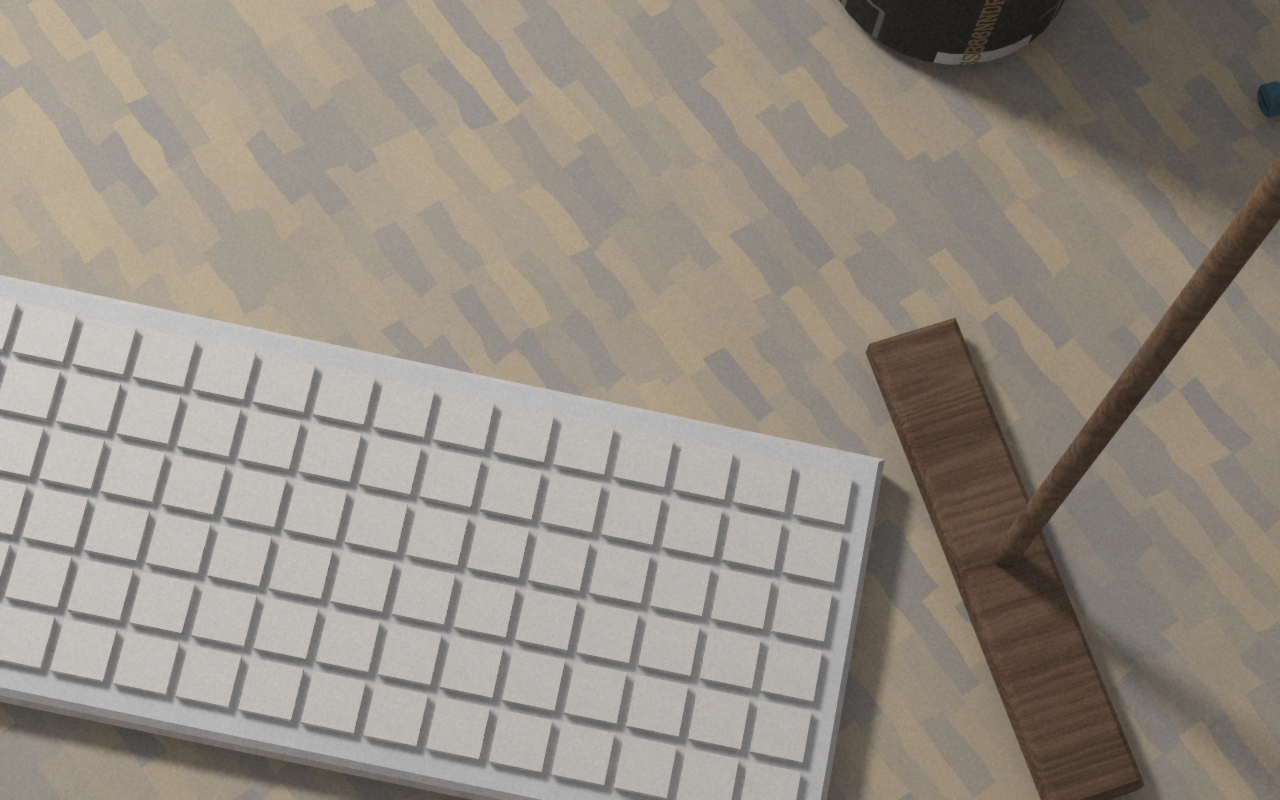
how far away is point (742, 783) from the keyboard seen at (414, 564)
I need it in mm. Just the number.
120
What is the depth value of the keyboard seen at (414, 564) (mm)? Just the number.
791
I'd like the distance from the camera to point (999, 617). I need it in mm. Just the number.
801
Now find how far point (281, 554) is from point (541, 102). I need it in mm. Just the number.
181
Point (281, 554) closer than 2000 mm to the lens?
yes
